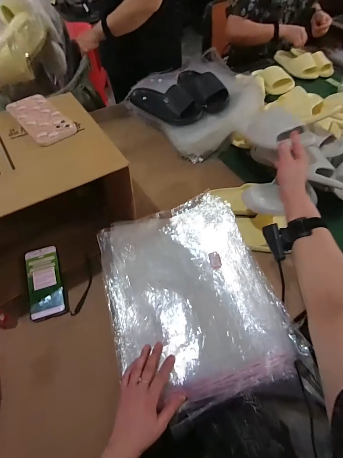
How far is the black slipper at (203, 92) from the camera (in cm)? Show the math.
Edge pixels: (184, 71), (221, 111)
Actual span across the line of sight ≈ 19.3 cm
Span in pixels = √((221 - 184)² + (111 - 71)²) = 54 px
Focal length ≈ 240 px
Depth = focal length × actual span / span in pixels = 240 × 19.3 / 54 = 85.8 cm
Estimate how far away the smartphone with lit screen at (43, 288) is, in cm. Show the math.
Edge pixels: (36, 249), (51, 317)
Actual span across the line of sight ≈ 15.7 cm
Span in pixels = √((51 - 36)² + (317 - 249)²) = 70 px
Depth = focal length × actual span / span in pixels = 240 × 15.7 / 70 = 53.8 cm
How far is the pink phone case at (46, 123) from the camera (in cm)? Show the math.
Edge pixels: (6, 108), (77, 131)
Actual span across the line of sight ≈ 15.3 cm
Span in pixels = √((77 - 6)² + (131 - 108)²) = 75 px
Depth = focal length × actual span / span in pixels = 240 × 15.3 / 75 = 49.0 cm
